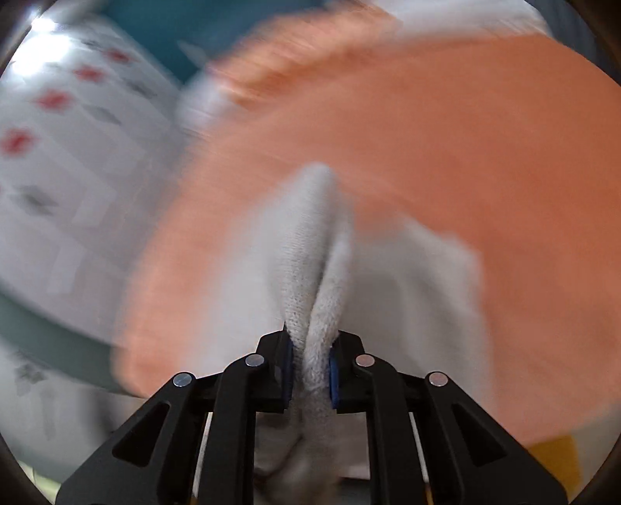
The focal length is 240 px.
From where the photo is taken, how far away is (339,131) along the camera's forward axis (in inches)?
16.65

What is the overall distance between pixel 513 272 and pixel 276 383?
0.226 m

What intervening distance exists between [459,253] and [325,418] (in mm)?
197

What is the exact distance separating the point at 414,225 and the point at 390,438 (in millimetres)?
239

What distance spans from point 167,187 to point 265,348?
1.673 metres

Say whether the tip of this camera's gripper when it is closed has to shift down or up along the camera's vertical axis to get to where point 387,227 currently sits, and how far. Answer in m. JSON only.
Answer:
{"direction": "up", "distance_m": 0.069}

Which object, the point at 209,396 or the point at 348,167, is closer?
the point at 209,396

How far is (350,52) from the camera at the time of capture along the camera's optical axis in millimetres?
581

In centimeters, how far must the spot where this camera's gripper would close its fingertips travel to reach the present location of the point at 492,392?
16.8

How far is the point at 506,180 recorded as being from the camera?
207mm

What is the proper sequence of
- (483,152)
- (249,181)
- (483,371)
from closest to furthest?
(483,371) < (483,152) < (249,181)

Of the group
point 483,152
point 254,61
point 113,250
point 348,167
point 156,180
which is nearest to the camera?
point 483,152

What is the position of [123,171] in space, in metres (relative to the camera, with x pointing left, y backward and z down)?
(1.138, -1.040, -0.503)

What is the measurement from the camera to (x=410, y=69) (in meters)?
0.435

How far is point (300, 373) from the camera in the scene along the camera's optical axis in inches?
3.65

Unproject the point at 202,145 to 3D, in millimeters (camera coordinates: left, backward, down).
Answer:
(535, -992, -530)

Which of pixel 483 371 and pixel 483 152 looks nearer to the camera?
pixel 483 371

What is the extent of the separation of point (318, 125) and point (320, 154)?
0.123 meters

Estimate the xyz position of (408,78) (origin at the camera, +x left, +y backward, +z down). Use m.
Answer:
(-0.226, -0.417, -0.415)

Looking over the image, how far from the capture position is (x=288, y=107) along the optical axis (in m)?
0.650

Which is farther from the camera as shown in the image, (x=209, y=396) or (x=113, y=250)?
(x=113, y=250)

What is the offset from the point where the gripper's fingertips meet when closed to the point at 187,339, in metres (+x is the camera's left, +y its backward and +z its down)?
(0.218, -0.227, 0.110)

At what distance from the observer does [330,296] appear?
0.108 meters

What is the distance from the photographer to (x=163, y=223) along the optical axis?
0.716 m

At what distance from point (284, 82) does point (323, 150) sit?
57.5cm

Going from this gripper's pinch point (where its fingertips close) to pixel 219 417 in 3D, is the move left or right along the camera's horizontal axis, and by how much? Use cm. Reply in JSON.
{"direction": "left", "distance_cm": 2.7}

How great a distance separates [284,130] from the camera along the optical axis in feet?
1.818
